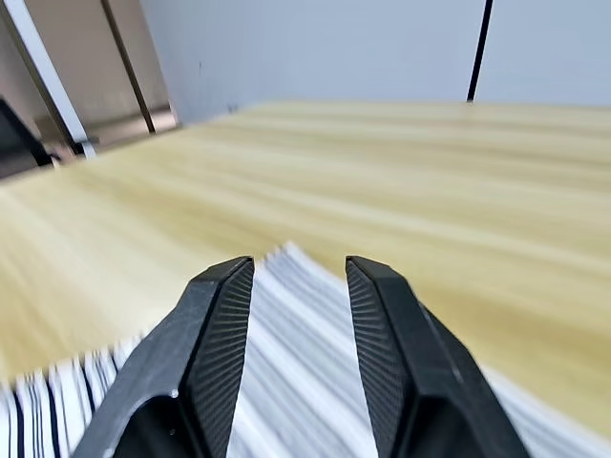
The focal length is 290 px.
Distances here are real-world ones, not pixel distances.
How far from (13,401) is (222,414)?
0.191 metres

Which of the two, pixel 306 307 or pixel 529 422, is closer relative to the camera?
pixel 529 422

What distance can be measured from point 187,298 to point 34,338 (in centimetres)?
22.8

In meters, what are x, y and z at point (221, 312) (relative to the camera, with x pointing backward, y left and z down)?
(-0.070, 0.020, 0.016)

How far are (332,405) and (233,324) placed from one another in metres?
0.103

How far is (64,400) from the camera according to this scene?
16.8cm

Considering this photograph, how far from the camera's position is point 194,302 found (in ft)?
0.223

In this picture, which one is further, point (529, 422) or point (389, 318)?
point (529, 422)

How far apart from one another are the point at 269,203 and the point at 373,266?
0.280m

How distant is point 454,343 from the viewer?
0.200ft

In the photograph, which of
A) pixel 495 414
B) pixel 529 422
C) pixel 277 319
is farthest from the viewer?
pixel 277 319

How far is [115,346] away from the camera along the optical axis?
0.198m

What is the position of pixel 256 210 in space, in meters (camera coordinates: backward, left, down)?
(-0.340, 0.058, -0.040)

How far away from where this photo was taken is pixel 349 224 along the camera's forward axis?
0.976 ft

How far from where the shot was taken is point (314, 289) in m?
0.225

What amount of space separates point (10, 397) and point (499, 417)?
0.251 metres

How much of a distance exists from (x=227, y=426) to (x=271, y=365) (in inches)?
4.17

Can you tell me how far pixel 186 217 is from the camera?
343 mm

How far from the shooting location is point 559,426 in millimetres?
134

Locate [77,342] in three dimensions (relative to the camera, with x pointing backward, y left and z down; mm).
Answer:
(-205, 161, 69)

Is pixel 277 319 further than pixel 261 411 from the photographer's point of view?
Yes

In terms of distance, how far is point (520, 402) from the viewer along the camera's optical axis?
0.145m

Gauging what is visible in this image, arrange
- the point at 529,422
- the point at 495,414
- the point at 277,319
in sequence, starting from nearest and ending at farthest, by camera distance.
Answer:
1. the point at 495,414
2. the point at 529,422
3. the point at 277,319
